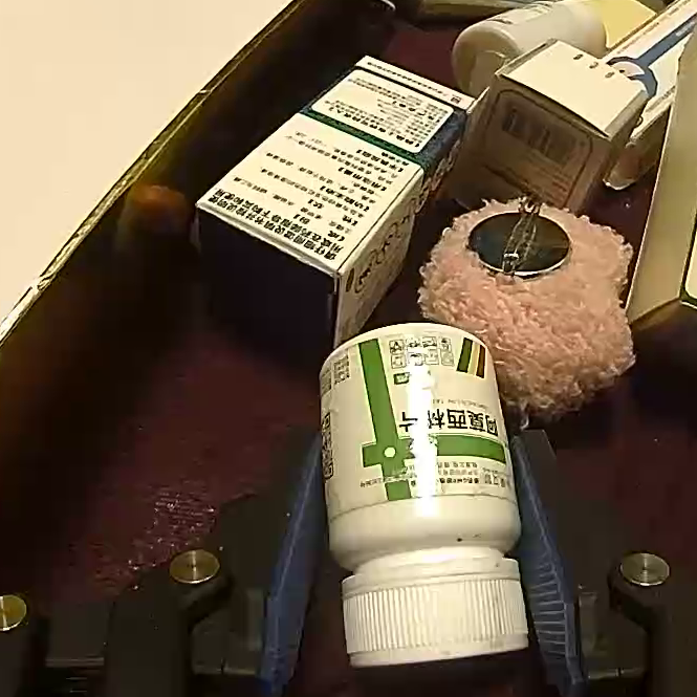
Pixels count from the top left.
1. Toward the white pill bottle: must the pink fluffy ball shift left or right in the frame?
left
2. The small white box at pixel (549, 115) is the target. Does the white pill bottle need to go farther from the camera or closer to it to reach it? Answer with one word.
farther
3. Moving the blue-and-white box at pixel (319, 199) horizontally to reach the small white box at pixel (549, 115): right or left?
right
4. vertically in the picture, does the white pill bottle go down or up to reach the blue-and-white box at pixel (319, 199)?
up
5. Using the blue-and-white box at pixel (319, 199) as the anchor, which vertical direction in the image is the pink fluffy ball? Answer up or down.
down
6. Which way in the image, up or down, should the robot move the white pill bottle to put it at the small white box at pixel (549, 115)?
up
